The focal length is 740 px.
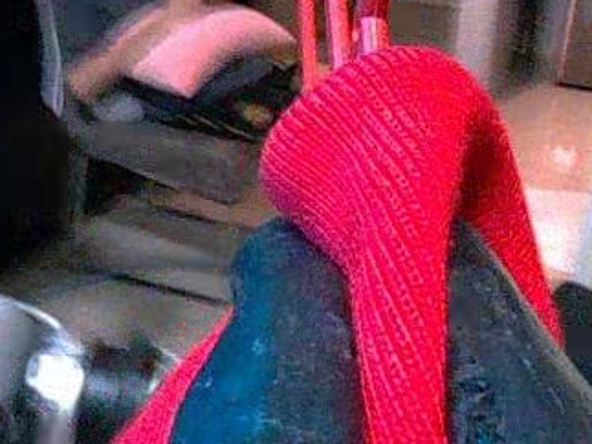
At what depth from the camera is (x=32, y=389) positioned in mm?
339

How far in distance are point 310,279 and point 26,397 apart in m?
0.30

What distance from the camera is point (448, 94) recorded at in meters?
0.08

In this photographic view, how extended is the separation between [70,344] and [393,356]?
1.062 feet

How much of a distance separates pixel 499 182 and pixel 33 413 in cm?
29.8

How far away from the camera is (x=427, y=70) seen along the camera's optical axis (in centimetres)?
7.7

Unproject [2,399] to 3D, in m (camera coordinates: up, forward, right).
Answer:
(-0.077, 0.328, -0.128)

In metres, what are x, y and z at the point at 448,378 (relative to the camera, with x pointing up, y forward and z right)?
(-0.013, 0.062, 0.013)

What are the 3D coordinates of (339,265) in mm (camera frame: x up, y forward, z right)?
(-4, 72, 4)

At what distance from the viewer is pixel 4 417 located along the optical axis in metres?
0.33

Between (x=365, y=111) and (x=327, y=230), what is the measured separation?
1.2cm

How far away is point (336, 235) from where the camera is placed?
7.1cm

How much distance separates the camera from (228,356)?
63 mm

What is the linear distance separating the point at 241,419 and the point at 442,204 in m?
0.03

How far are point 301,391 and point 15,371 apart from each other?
1.023ft

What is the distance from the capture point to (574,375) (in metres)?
0.06

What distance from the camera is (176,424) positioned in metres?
0.06

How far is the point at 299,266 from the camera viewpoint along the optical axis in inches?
2.82
